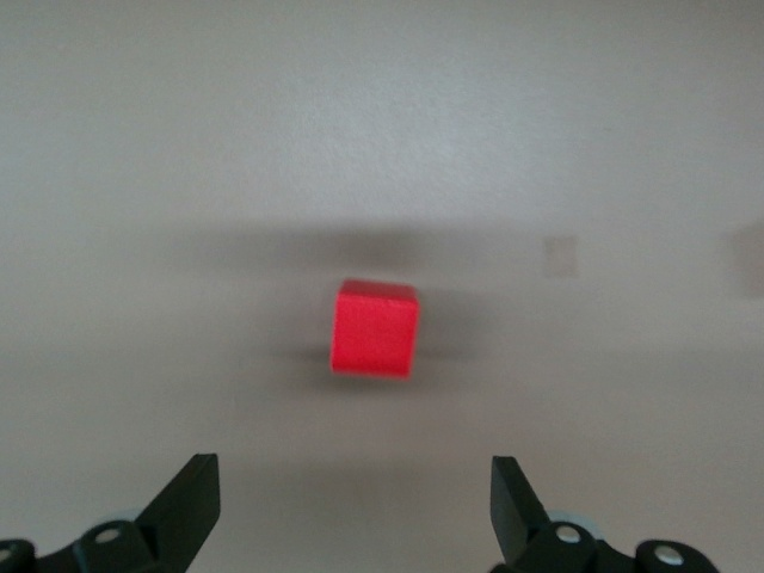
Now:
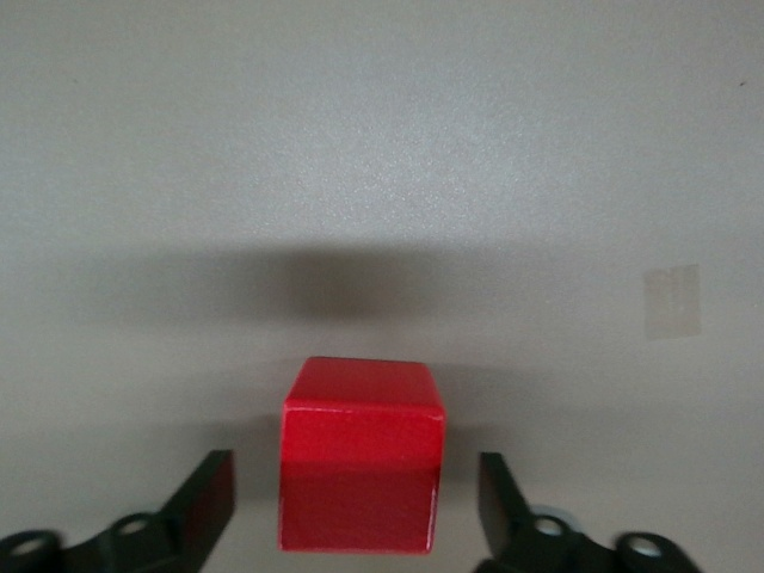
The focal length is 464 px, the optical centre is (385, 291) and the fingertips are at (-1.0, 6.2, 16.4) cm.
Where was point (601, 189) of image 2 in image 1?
[520, 188]
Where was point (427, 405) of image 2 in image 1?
[410, 300]
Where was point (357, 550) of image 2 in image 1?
[370, 373]
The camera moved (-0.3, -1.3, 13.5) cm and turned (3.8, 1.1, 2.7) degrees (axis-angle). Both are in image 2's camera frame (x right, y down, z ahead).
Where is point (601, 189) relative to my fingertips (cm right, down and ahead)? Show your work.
In image 1: (520, 188)
Lens distortion: small
With the camera's turn undone = (520, 188) rotated by (-3.8, -1.1, -2.7) degrees = (505, 214)
Disparity in x = 505 − 601 = -96 px
Pixels from centre = 505 − 385 = 120 px
Depth = (focal length × move right − pixels from centre × move ahead) ÷ disparity = (464 × (-0.3) − 120 × 13.5) ÷ (-96) = (-139.2 − 1620) ÷ (-96) = -1759.2 ÷ (-96) = 18.3 cm
Right of the camera = (x − centre x) × depth ÷ focal length = (601 − 385) × 18.3 ÷ 464 = 8.5 cm
Down from the camera = (y − centre y) × depth ÷ focal length = (189 − 291) × 18.3 ÷ 464 = -4.0 cm
Offset = (right, down, depth) − fingertips = (8.5, -4.0, 18.3) − (-1.0, 6.2, 16.4) = (9.5, -10.2, 1.9) cm
Between the fingers? no
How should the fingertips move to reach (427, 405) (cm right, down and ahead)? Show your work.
In image 1: (410, 300)
Lens distortion: small
With the camera's turn undone = (410, 300) rotated by (-3.8, -1.1, -2.7) degrees = (402, 330)
Disparity in y = 330 − 405 = -75 px
Pixels from centre = 330 − 291 = 39 px
Depth = (focal length × move down − pixels from centre × move ahead) ÷ disparity = (464 × (-1.3) − 39 × 13.5) ÷ (-75) = (-603.2 − 526.5) ÷ (-75) = -1129.7 ÷ (-75) = 15.1 cm
Right of the camera = (x − centre x) × depth ÷ focal length = (427 − 385) × 15.1 ÷ 464 = 1.4 cm
Down from the camera = (y − centre y) × depth ÷ focal length = (405 − 291) × 15.1 ÷ 464 = 3.7 cm
Offset = (right, down, depth) − fingertips = (1.4, 3.7, 15.1) − (-1.0, 6.2, 16.4) = (2.4, -2.5, -1.3) cm
Between the fingers? no
